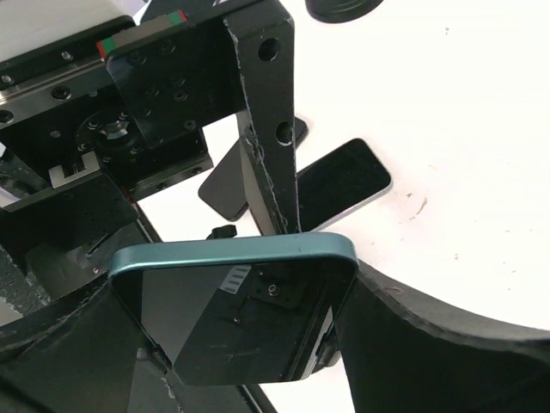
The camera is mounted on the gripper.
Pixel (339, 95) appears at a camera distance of 454 mm.
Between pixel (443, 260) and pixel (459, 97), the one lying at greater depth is pixel (459, 97).
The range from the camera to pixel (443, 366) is 67 mm.
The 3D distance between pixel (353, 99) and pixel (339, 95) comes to 18 mm.
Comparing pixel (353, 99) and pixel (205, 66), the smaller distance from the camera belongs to pixel (205, 66).
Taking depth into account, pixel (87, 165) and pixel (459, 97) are 386 mm apart.
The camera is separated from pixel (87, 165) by 147 mm.
